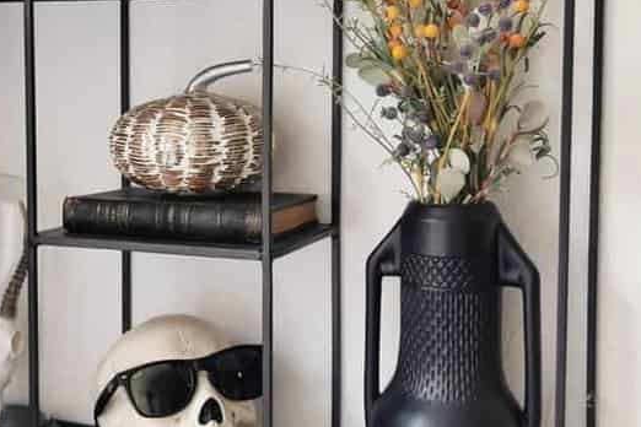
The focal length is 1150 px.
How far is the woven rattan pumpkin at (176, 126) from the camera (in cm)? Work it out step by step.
Opposite edges: (109, 133), (263, 133)
Actual span ~ 17.4 cm
Span in the image = 263 - 109 = 154 px
Distance from the camera = focal length * actual span / span in the image = 1150 * 17.4 / 154 = 129.9 cm
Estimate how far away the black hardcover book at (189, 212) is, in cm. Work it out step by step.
Opposite edges: (62, 210), (317, 220)
Actual span ~ 28.5 cm
Span in the image = sqrt((317 - 62)**2 + (220 - 210)**2) = 255 px
Distance from the camera = focal length * actual span / span in the image = 1150 * 28.5 / 255 = 128.5 cm
